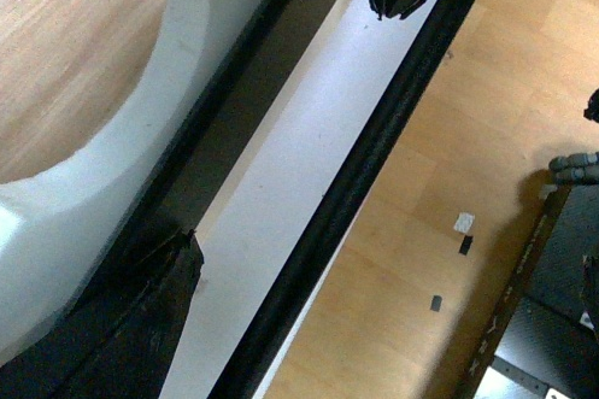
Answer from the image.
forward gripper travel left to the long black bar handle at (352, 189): 0.2 in
